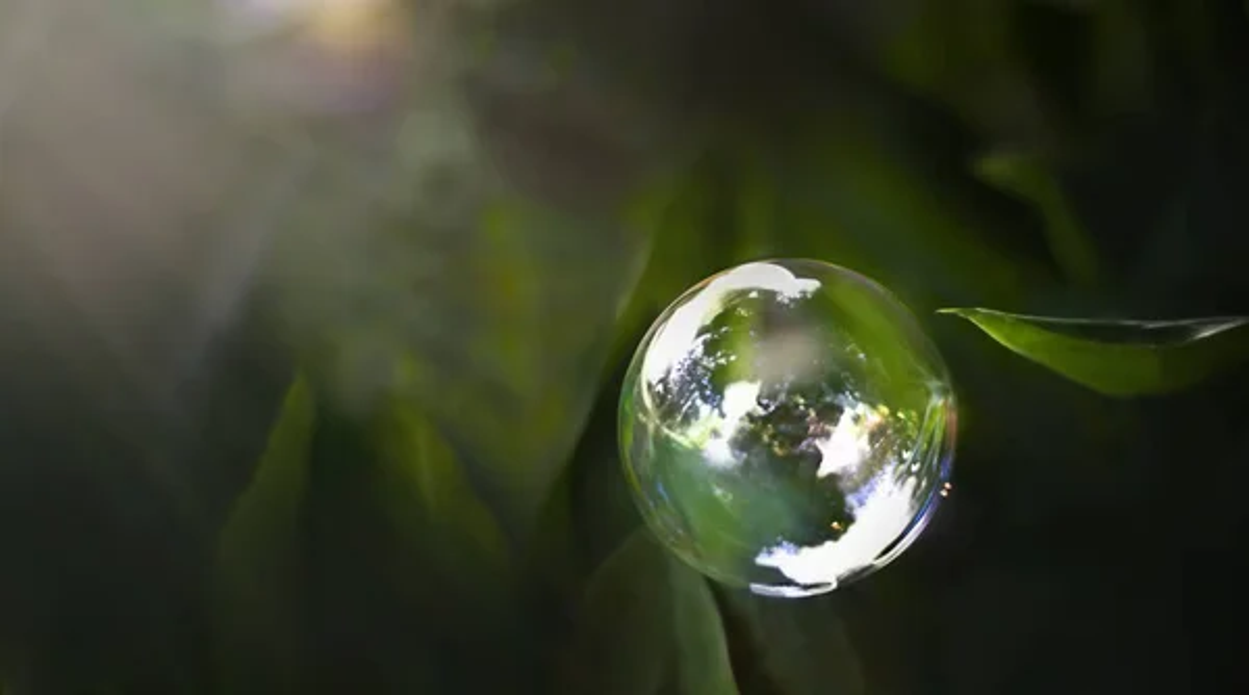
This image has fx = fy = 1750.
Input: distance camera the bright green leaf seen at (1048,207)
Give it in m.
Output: approx. 0.237 meters
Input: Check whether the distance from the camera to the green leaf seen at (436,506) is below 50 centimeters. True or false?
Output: true
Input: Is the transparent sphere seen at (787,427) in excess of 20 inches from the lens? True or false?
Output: false
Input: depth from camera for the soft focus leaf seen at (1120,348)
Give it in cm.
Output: approx. 23.4 centimeters
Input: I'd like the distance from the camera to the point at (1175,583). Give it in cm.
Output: approx. 23.1 centimeters
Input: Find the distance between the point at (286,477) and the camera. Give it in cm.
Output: approx. 22.8 centimeters
